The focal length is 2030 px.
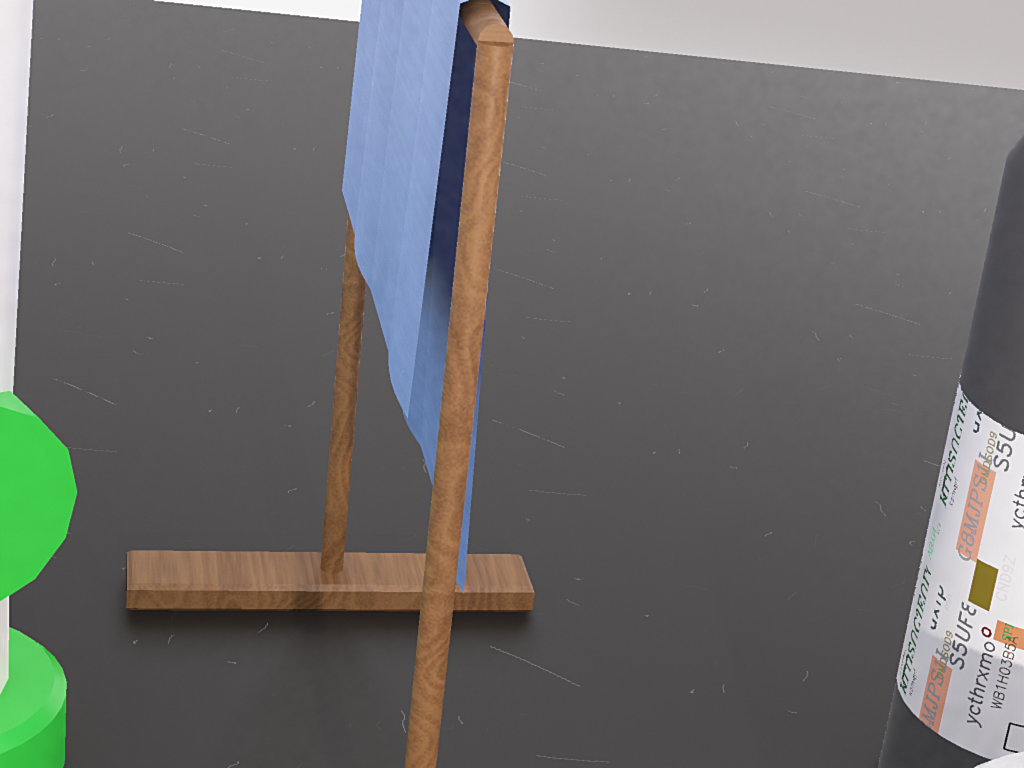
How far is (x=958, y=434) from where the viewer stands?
0.666 metres

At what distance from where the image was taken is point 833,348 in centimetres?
111.5

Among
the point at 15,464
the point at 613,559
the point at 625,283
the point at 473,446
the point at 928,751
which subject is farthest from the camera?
the point at 625,283

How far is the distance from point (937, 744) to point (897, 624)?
15.1cm

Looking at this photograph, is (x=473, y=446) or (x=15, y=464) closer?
(x=473, y=446)

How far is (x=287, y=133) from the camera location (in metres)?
1.374

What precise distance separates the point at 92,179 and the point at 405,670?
0.577 meters

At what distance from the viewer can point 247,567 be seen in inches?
31.45

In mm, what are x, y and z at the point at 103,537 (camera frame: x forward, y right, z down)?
(833, -168, 63)

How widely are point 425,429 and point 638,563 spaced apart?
234 mm

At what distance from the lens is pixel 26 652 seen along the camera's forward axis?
0.683m

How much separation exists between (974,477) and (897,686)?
97mm

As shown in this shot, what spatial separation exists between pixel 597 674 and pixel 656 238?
0.523 metres

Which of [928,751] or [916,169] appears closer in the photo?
[928,751]

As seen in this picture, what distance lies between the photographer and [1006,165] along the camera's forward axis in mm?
640

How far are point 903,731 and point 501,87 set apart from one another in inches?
12.57

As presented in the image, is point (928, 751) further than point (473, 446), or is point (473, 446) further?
point (928, 751)

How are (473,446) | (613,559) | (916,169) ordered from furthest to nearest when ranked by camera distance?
(916,169)
(613,559)
(473,446)

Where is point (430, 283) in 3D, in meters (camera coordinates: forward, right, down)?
(0.641, -0.026, -0.032)

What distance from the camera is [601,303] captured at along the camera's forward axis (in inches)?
44.93

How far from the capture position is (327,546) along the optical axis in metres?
0.797

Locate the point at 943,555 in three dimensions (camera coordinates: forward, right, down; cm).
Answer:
(67.6, 14.4, 5.7)

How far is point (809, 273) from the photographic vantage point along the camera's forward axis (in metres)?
1.225
